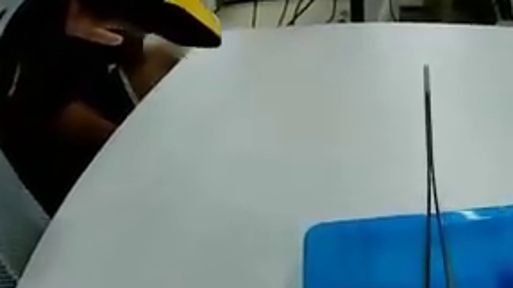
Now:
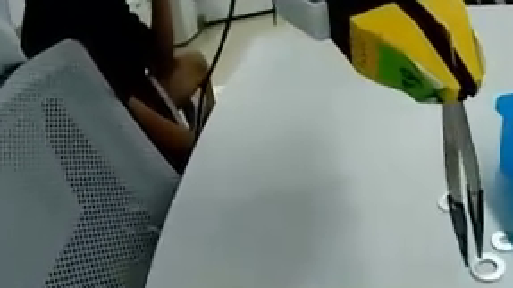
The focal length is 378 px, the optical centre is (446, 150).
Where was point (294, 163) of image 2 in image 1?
[129, 238]
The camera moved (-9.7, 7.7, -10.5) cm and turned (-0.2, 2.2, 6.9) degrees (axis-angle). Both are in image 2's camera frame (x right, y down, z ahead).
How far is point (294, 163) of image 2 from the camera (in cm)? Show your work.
In image 1: (129, 238)
Lens distortion: too large to triangulate
Depth ≈ 28.6 cm
